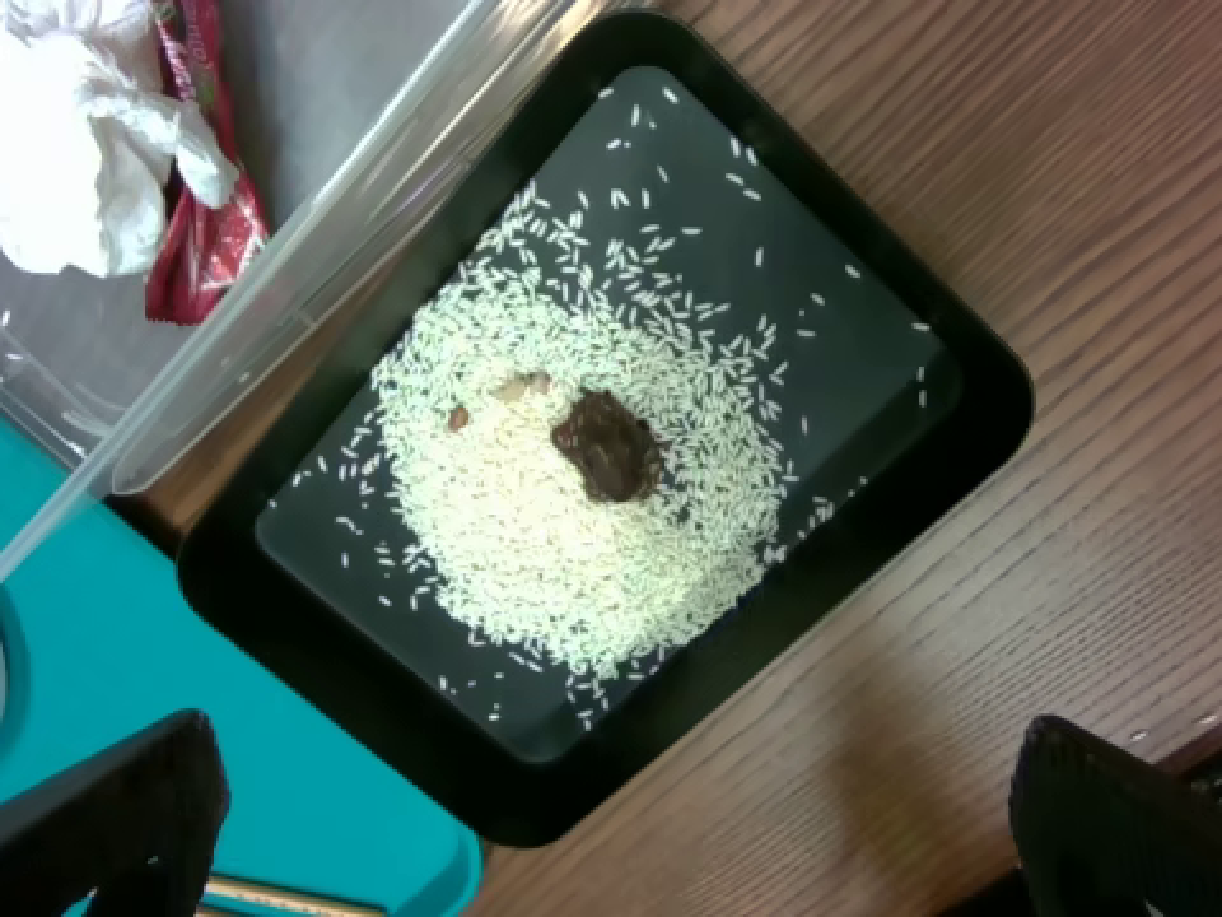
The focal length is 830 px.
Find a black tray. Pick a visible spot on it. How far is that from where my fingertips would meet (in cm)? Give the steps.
Where the fingertips would meet: pixel (612, 759), depth ≈ 9.5 cm
Black tray: pixel (907, 383), depth ≈ 30.0 cm
Forward = object depth - fingertip depth = 30.0 - 9.5 = 20.5 cm
Right of the fingertips ≈ 10.7 cm
Down from the fingertips ≈ -6.1 cm
Total distance = √(forward² + right² + down²) = √(20.5² + 10.7² + (-6.1)²) = 23.9 cm
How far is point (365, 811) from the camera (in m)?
0.388
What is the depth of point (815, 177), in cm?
27.4
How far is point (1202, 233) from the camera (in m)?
0.276
